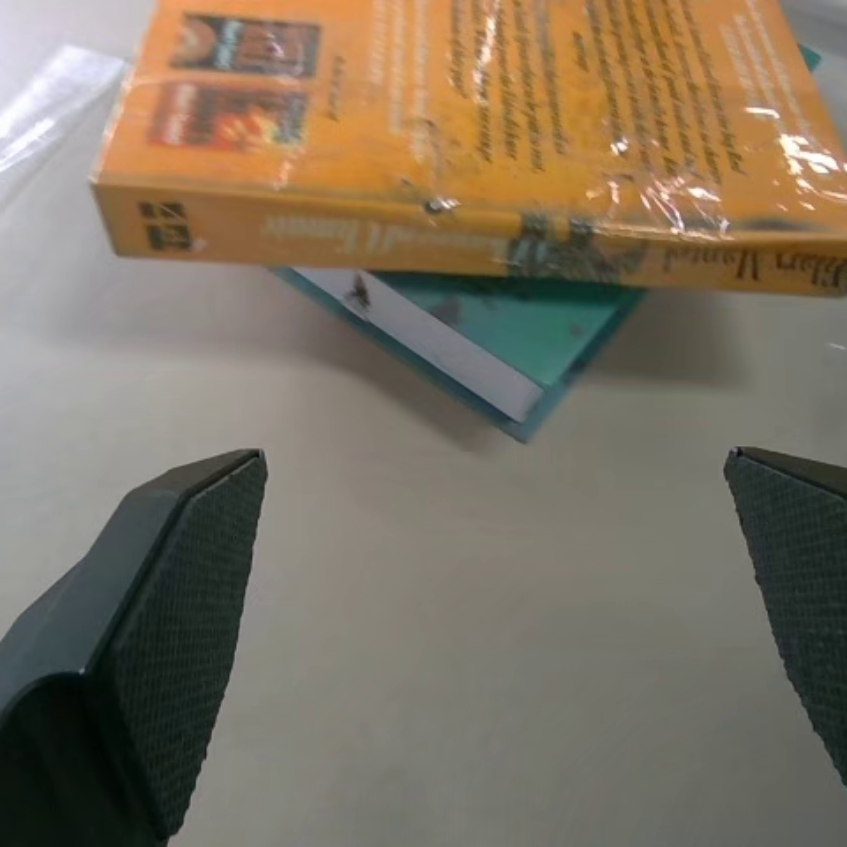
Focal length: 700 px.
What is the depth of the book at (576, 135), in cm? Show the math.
Actual size ≈ 21.9 cm
Opposite edges: (117, 111), (843, 150)
Apparent size = √((843 − 117)² + (150 − 111)²) = 727 px
Depth = focal length × actual size / apparent size = 700 × 21.9 / 727 = 21.1 cm
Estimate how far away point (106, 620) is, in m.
0.060
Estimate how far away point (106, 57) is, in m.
0.289
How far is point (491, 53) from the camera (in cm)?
22.2
